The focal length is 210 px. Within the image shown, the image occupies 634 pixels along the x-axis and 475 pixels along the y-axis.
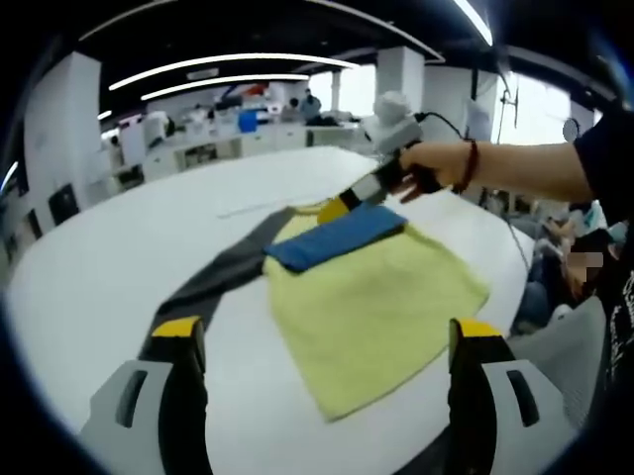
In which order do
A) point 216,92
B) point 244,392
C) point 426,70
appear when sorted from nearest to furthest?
point 244,392
point 426,70
point 216,92

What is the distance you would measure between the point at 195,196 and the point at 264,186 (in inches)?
9.28

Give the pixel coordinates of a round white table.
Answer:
(109, 257)

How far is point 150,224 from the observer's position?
0.437m

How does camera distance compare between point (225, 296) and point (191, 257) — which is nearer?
point (225, 296)

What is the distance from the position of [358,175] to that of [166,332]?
0.752 meters

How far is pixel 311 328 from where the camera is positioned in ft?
0.787

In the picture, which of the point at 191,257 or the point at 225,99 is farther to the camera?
the point at 225,99

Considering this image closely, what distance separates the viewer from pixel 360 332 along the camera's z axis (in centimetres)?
23.5

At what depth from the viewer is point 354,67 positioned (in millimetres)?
4518

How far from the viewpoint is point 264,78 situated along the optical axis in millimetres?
4860

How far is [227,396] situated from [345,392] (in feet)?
0.413

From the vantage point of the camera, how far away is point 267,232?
410 millimetres

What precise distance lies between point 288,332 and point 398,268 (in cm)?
20.5

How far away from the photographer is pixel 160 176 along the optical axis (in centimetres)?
165.0

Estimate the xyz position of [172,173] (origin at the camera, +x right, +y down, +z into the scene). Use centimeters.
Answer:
(-160.4, -61.7, 173.4)

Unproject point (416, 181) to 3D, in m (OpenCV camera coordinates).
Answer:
(0.120, -0.066, 0.253)

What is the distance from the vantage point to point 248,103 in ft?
16.131
